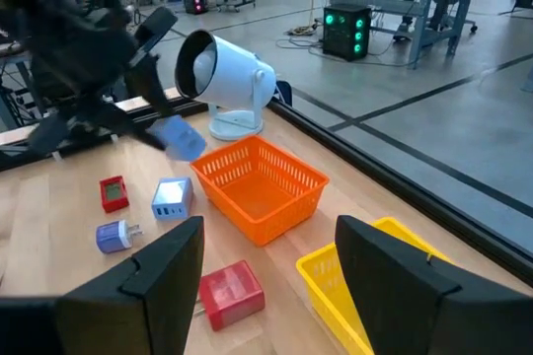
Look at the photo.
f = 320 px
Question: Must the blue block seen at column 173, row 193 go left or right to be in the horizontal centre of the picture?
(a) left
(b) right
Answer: (b)

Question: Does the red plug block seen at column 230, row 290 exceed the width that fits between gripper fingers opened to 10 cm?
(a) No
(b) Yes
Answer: (a)

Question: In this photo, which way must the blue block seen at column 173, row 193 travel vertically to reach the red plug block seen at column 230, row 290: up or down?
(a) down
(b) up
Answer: (a)

